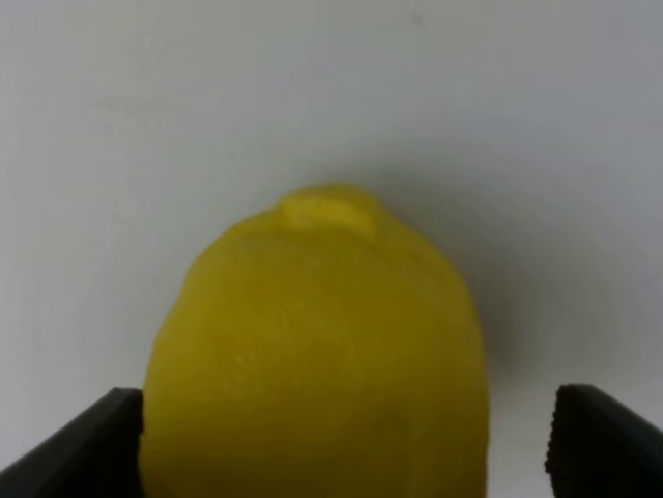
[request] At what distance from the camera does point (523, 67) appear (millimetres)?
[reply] 129
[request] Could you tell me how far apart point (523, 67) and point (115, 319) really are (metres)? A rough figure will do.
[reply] 0.11
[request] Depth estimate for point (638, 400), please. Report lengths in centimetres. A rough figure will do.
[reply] 15
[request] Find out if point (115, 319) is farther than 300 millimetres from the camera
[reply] no
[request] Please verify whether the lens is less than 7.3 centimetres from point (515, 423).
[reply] no
